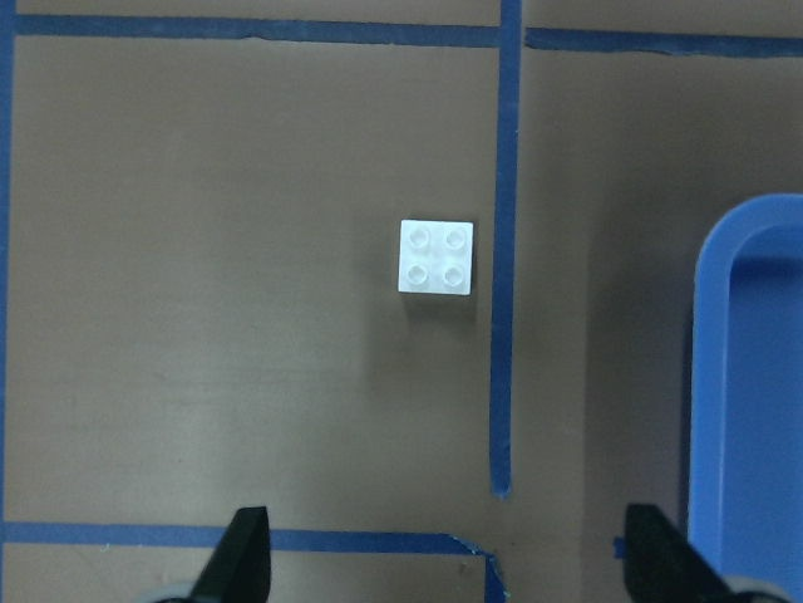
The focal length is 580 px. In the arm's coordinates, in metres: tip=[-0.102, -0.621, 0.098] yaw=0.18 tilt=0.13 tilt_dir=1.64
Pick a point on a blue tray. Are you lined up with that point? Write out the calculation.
Blue tray: at (745, 495)
Going straight down, the gripper lands at: (429, 428)
Offset right in the image ≈ 0.149 m
Offset up in the image ≈ -0.033 m
Image right, in the arm's axes = (cos(yaw), sin(yaw)) = (cos(0.18), sin(0.18)) = (0.984, 0.179)
Image up, in the arm's axes = (-sin(yaw), cos(yaw)) = (-0.179, 0.984)
Move = offset right × image right + offset up × image up = 0.149 × (0.984, 0.179) + (-0.033) × (-0.179, 0.984) = (0.153, -0.006) m
New position = tip + move = (-0.102, -0.621) + (0.153, -0.006) = (0.051, -0.627) m
Distance to move = √(0.153² + (-0.006)²) = 0.153 m
Lined up (within 0.02 m)? 0.153 ≥ 0.02, so no
